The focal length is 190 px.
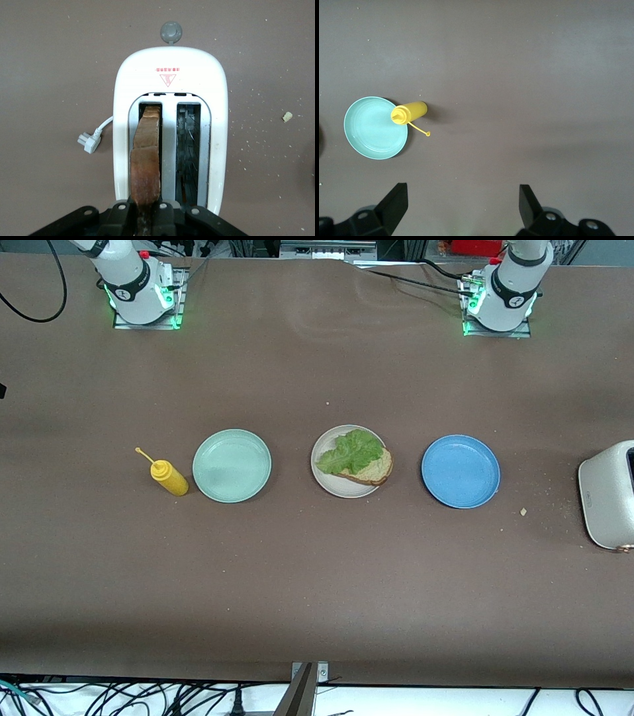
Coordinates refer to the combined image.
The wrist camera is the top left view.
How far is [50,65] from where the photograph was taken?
37.1cm

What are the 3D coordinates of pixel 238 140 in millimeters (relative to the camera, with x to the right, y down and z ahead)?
(153, 40, 363)

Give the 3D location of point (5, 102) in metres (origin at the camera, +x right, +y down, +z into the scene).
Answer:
(-0.314, -0.035, 0.386)

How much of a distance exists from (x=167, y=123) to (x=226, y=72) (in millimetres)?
203

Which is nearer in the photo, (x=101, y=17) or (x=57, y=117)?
(x=101, y=17)

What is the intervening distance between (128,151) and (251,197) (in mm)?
294

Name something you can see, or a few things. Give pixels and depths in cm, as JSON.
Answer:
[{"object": "white toaster", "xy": [170, 62], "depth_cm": 19.8}]

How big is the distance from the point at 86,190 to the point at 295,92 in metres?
0.448

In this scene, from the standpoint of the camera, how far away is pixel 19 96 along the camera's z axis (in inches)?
15.05

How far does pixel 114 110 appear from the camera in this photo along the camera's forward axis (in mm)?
212

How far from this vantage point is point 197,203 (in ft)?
0.720

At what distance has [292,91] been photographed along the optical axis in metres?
0.347

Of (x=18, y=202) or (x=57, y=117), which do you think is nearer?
(x=57, y=117)

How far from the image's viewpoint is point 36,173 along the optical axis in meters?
0.398

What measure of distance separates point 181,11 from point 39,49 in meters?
0.283

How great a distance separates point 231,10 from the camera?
1.111 feet

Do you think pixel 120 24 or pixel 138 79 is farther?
pixel 120 24

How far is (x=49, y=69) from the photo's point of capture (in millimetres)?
372
